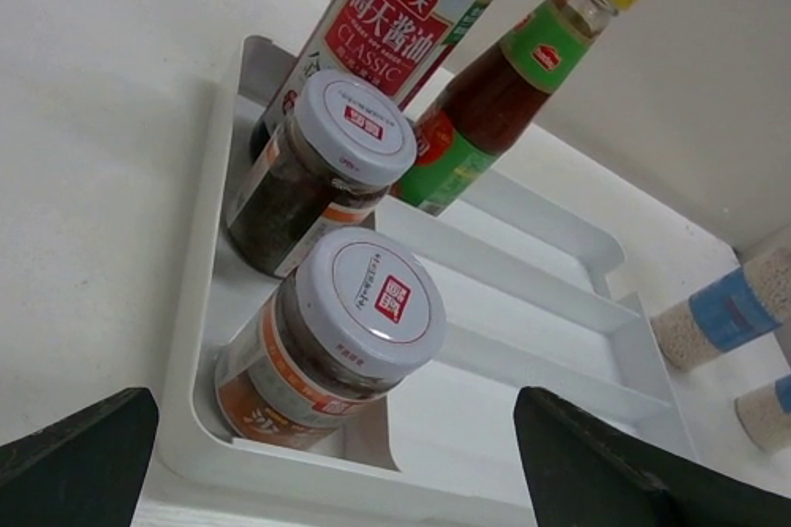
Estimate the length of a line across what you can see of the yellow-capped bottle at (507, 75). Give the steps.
Physical span ≈ 4.3 cm
Edge pixels: (484, 52), (540, 108)
Span in pixels = sqrt((540 - 484)^2 + (108 - 52)^2) = 79 px
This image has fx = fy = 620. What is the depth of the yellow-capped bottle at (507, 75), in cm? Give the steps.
Depth = focal length * physical span / span in pixels = 620 * 4.3 / 79 = 33.7 cm
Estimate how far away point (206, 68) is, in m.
0.399
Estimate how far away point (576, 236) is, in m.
0.523
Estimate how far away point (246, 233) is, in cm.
32.0
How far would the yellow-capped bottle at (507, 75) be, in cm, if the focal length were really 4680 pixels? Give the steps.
Depth = focal length * physical span / span in pixels = 4680 * 4.3 / 79 = 254.7 cm
